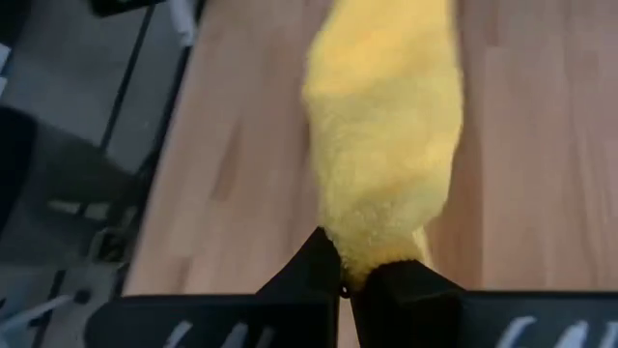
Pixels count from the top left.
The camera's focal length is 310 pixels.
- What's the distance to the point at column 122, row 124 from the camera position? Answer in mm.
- That's 1839 millimeters.
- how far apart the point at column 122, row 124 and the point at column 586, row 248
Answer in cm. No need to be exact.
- Approximately 213 centimeters.
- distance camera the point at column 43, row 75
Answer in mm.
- 2366 millimeters or so.
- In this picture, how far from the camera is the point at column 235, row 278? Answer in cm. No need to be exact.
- Maybe 34 centimeters.
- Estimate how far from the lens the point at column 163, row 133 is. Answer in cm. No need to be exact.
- Estimated at 45 centimeters.
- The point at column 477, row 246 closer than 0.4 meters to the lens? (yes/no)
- Yes.
